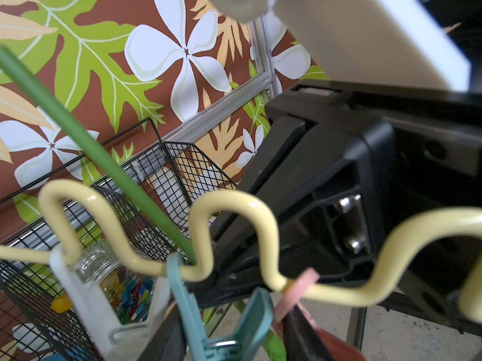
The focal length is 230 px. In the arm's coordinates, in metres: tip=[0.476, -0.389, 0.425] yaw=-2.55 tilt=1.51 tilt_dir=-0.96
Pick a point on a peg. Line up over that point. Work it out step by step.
Peg: at (189, 312)
Where the gripper would land: (237, 313)
Gap right in the image ~ -0.012 m
Gap up in the image ~ -0.010 m
Image right, in the arm's axes = (cos(yaw), sin(yaw)) = (cos(-2.55), sin(-2.55)) = (-0.830, -0.558)
Image up, in the arm's axes = (-sin(yaw), cos(yaw)) = (0.558, -0.830)
Move = gap right * image right + gap up * image up = -0.012 * (-0.830, -0.558) + (-0.010) * (0.558, -0.830) = (0.004, 0.015) m
Goal = tip + move = (0.476, -0.389) + (0.004, 0.015) = (0.480, -0.374) m
Distance to move = sqrt(0.004**2 + 0.015**2) = 0.016 m
Lined up before the move (within 0.02 m)? 0.016 < 0.02, so yes
